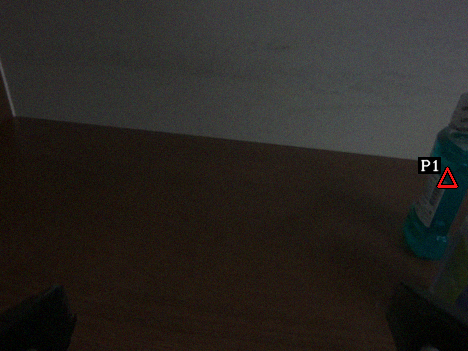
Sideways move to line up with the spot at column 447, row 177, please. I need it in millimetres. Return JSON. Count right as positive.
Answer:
{"right_mm": 211}
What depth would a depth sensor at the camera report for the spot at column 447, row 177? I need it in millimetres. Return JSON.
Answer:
{"value_mm": 325}
